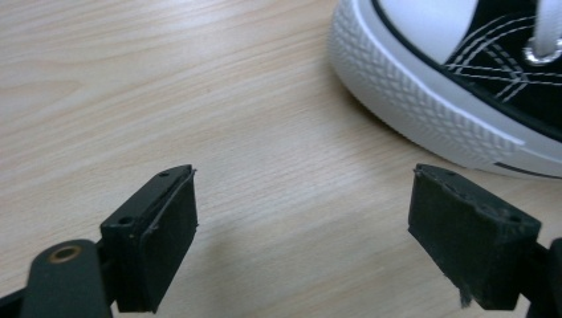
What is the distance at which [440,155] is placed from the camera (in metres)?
0.121

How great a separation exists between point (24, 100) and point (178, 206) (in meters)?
0.122

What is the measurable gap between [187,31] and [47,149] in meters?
0.091

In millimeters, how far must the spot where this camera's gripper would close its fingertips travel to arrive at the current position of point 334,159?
20

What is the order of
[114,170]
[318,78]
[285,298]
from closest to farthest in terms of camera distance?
[285,298] < [114,170] < [318,78]

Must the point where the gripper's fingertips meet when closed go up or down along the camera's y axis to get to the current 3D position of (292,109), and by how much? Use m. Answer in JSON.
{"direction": "up", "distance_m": 0.030}

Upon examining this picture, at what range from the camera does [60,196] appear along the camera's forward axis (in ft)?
0.386

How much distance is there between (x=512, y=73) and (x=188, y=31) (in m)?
0.150

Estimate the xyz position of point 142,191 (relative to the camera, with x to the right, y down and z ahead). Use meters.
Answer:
(-0.036, 0.009, 0.075)

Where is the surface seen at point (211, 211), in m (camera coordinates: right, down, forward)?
(-0.027, 0.021, 0.116)

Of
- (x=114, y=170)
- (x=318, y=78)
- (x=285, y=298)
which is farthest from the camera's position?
(x=318, y=78)

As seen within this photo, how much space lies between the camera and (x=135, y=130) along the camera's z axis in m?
0.131

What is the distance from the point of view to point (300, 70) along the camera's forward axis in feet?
0.483

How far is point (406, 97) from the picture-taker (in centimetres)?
10.7

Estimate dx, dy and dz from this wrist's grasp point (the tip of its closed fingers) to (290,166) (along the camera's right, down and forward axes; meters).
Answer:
(-0.006, -0.003, 0.012)

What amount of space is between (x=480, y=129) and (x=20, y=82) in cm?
20.7

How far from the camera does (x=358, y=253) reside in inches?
4.29

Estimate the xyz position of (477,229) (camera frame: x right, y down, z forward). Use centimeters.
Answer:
(4.3, 1.5, 6.1)

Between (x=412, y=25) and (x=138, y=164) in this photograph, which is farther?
(x=138, y=164)

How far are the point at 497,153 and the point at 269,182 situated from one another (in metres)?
0.087

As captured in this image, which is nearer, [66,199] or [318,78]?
[66,199]

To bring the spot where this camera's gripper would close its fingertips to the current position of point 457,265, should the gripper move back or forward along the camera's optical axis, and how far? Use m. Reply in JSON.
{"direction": "back", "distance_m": 0.045}

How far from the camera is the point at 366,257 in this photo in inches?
4.27

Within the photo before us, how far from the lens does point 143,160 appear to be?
0.410 ft

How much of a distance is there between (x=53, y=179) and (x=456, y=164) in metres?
0.173

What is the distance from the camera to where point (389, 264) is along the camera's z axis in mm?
107
